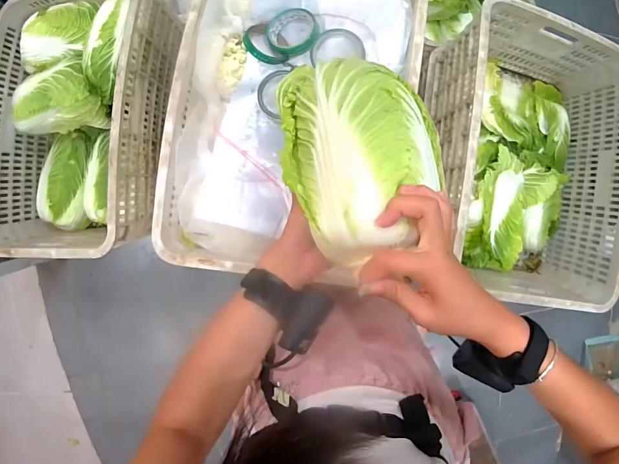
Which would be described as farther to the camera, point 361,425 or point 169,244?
point 169,244

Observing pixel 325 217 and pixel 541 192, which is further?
pixel 541 192

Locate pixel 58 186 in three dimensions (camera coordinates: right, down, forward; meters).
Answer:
(-0.639, -0.140, 0.870)

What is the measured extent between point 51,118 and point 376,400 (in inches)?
35.26

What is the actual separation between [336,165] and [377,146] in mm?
39

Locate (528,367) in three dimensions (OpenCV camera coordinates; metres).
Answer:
(0.187, 0.111, 0.290)

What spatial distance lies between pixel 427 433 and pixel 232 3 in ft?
2.536

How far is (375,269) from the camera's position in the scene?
12.30 inches

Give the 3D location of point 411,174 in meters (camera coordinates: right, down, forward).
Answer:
(0.082, -0.048, 0.316)

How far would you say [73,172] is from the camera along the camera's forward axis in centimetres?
88.8

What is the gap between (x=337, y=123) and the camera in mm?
342

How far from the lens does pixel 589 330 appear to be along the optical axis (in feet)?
4.595

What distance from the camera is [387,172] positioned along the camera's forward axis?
0.315 m

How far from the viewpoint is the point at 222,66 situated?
26.47 inches

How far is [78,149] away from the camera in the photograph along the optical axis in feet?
2.958

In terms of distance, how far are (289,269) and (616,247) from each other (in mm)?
749

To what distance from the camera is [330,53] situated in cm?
65.9

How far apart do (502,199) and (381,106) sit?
76.4cm

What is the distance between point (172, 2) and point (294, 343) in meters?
1.095

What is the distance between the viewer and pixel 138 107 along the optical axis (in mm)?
766

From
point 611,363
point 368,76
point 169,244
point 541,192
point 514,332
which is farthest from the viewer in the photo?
point 611,363

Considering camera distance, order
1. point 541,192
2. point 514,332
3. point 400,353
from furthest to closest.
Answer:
1. point 541,192
2. point 400,353
3. point 514,332

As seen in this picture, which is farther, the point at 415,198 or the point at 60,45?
the point at 60,45
